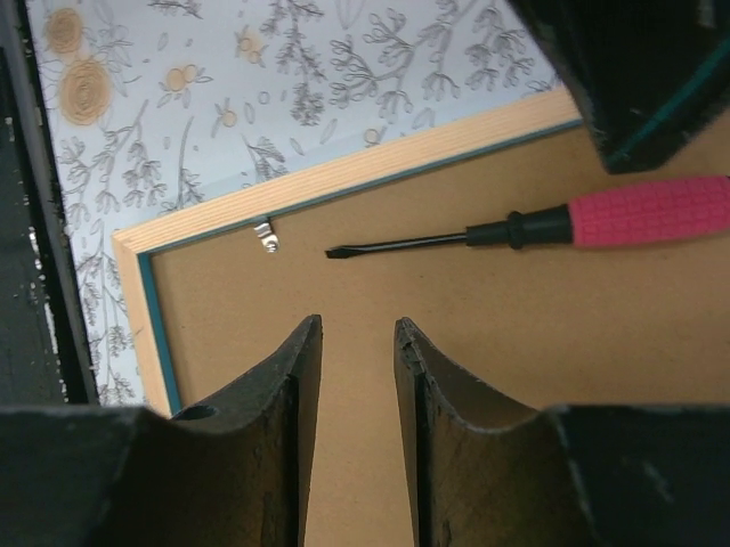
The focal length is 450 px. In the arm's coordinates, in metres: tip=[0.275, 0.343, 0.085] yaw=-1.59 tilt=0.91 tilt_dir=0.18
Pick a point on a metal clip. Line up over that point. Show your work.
Metal clip: pixel (265, 233)
Going straight down, the gripper lands at: (390, 312)
Offset right in the image ≈ -0.064 m
Offset up in the image ≈ 0.040 m
Image right, in the arm's axes = (cos(yaw), sin(yaw)) = (cos(-1.59), sin(-1.59)) = (-0.019, -1.000)
Image up, in the arm's axes = (-sin(yaw), cos(yaw)) = (1.000, -0.019)
Move = offset right × image right + offset up × image up = -0.064 × (-0.019, -1.000) + 0.040 × (1.000, -0.019) = (0.041, 0.063) m
Target = tip + move = (0.275, 0.343) + (0.041, 0.063) = (0.316, 0.406) m
Distance to move = √(0.041² + 0.063²) = 0.075 m
Lined up to begin with (within 0.02 m)? 0.075 ≥ 0.02, so no
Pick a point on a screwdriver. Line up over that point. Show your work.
Screwdriver: pixel (655, 211)
Going straight down, the gripper lands at: (390, 312)
Offset right in the image ≈ 0.104 m
Offset up in the image ≈ 0.041 m
Image right, in the arm's axes = (cos(yaw), sin(yaw)) = (cos(-1.59), sin(-1.59)) = (-0.019, -1.000)
Image up, in the arm's axes = (-sin(yaw), cos(yaw)) = (1.000, -0.019)
Move = offset right × image right + offset up × image up = 0.104 × (-0.019, -1.000) + 0.041 × (1.000, -0.019) = (0.039, -0.105) m
Target = tip + move = (0.275, 0.343) + (0.039, -0.105) = (0.314, 0.238) m
Distance to move = √(0.039² + (-0.105)²) = 0.112 m
Lined up to begin with (within 0.02 m)? 0.112 ≥ 0.02, so no
